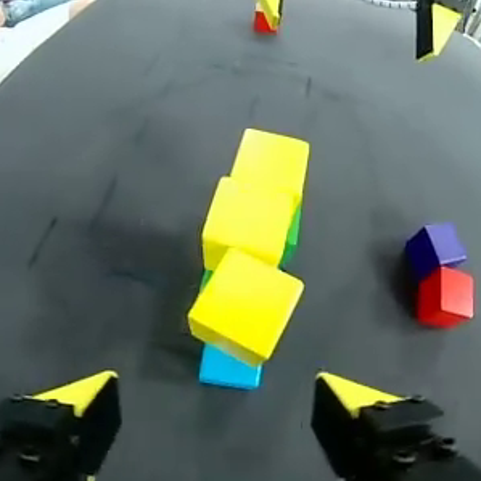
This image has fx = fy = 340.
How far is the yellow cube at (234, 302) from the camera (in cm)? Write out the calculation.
True size ~ 3.0 cm
Endpoints: (206, 288), (285, 327)
Size in the image = sqrt((285 - 206)**2 + (327 - 288)**2) = 88 px
Distance from the camera = focal length * true size / size in the image = 340 * 3.0 / 88 = 11.6 cm
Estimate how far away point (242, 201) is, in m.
0.132
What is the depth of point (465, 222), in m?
0.239
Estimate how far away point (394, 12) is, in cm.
43.4
